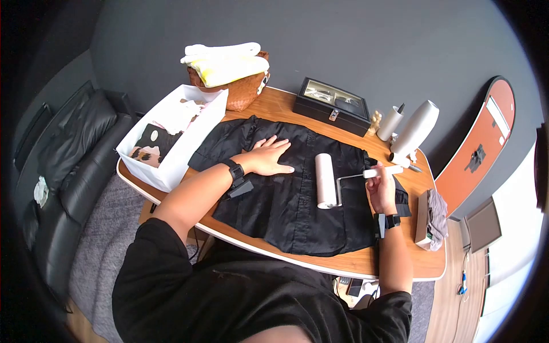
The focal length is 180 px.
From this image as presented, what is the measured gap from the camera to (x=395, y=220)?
37.2cm

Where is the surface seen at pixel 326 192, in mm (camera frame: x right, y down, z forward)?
(122, 66, 453)

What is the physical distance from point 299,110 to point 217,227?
54.3 centimetres

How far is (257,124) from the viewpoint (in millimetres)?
583

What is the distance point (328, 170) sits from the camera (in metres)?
0.50

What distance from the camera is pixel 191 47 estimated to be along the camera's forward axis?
1.445 ft

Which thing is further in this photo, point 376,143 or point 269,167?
point 376,143

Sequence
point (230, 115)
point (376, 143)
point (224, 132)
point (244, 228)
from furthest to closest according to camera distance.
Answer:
point (376, 143), point (230, 115), point (224, 132), point (244, 228)

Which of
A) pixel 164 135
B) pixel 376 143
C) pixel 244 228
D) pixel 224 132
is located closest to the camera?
pixel 244 228

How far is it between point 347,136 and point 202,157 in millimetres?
538

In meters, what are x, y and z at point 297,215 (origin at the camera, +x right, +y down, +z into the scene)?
(0.045, 0.125, 0.441)

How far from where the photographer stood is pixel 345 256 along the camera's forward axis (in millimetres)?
387

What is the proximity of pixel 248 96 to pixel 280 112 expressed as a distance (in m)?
0.14

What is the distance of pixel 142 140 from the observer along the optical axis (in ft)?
1.28

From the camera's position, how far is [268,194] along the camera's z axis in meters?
0.46

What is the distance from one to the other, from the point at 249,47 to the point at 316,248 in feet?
2.15

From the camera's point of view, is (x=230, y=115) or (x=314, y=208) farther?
(x=230, y=115)

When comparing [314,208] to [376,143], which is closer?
[314,208]

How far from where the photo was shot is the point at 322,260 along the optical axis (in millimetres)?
373

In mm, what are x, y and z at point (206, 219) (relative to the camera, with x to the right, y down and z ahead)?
(-180, 126, 386)

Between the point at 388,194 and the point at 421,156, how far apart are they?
59.2 centimetres

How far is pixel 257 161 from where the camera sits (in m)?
0.45

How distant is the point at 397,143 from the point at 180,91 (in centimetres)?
91.3
